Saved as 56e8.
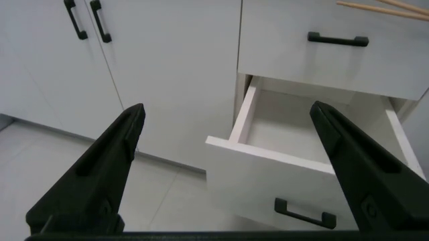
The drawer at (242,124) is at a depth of 0.443 m.
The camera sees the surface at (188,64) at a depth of 0.532 m.
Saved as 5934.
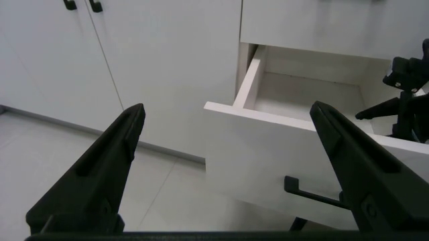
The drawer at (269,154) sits 0.314 m from the camera.
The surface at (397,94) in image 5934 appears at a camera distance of 0.431 m.
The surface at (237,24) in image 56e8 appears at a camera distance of 0.442 m.
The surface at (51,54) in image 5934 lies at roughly 0.646 m from the camera.
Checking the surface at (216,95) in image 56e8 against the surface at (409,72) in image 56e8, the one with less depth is the surface at (409,72) in image 56e8.
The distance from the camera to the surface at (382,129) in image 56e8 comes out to 0.463 m.
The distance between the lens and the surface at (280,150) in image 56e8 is 0.558 m.
